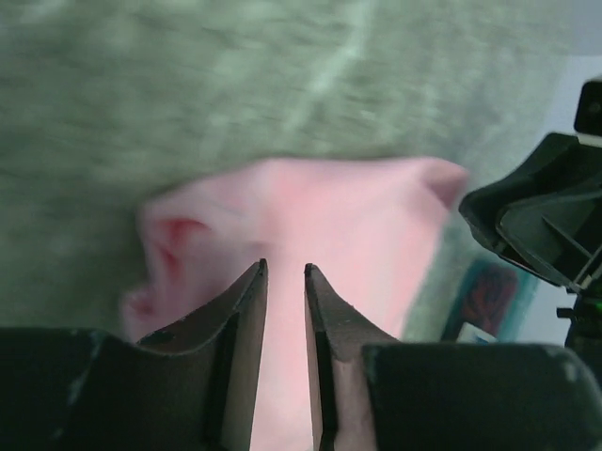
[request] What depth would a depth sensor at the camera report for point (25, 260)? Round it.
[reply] 11 cm
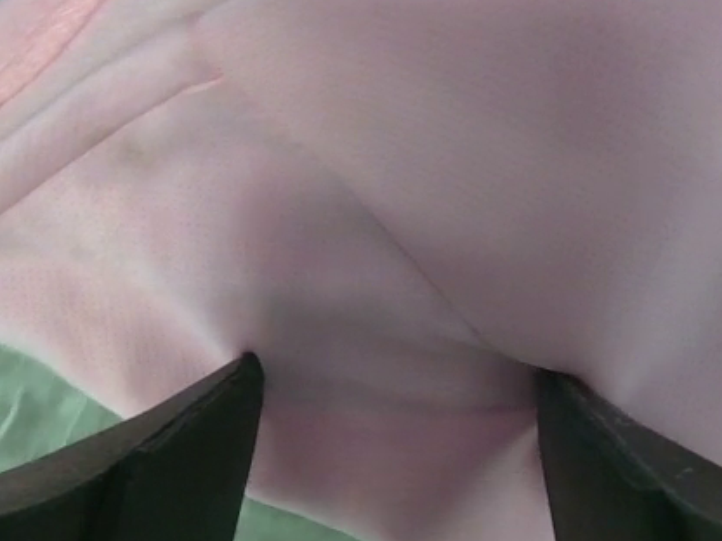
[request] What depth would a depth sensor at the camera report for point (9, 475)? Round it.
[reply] 9 cm
